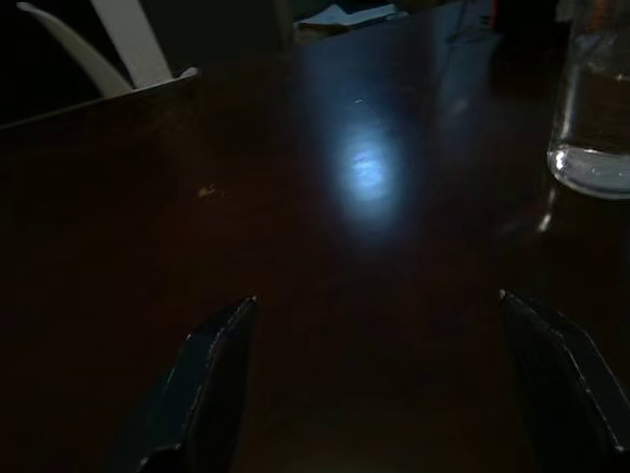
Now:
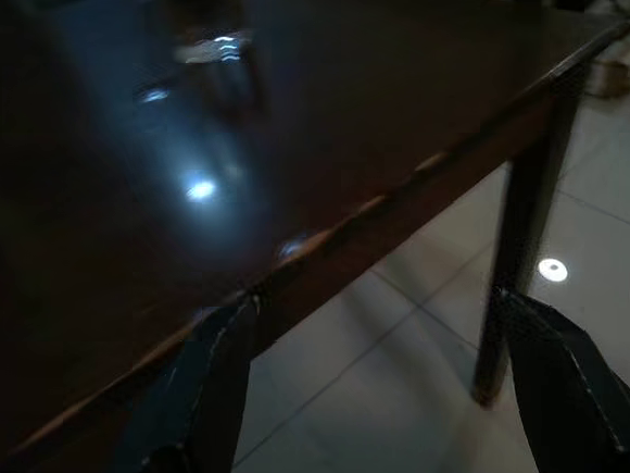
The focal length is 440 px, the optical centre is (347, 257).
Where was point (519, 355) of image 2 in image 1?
on the gripper
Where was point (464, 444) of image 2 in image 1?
out of view
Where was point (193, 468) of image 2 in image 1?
on the gripper
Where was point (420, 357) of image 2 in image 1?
out of view
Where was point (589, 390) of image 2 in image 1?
on the gripper
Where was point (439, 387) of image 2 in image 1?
out of view
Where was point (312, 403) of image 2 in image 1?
out of view
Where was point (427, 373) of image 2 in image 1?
out of view
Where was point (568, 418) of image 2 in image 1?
on the gripper
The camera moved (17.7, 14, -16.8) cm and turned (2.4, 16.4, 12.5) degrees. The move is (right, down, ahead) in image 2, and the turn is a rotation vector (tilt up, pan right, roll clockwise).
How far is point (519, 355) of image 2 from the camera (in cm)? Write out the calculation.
In image 1: it moves with the camera, so can't triangulate
Depth by eye ≈ 10.1 cm
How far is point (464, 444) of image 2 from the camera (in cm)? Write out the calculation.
In image 1: out of view, so can't triangulate
Depth by eye ≈ 80.4 cm
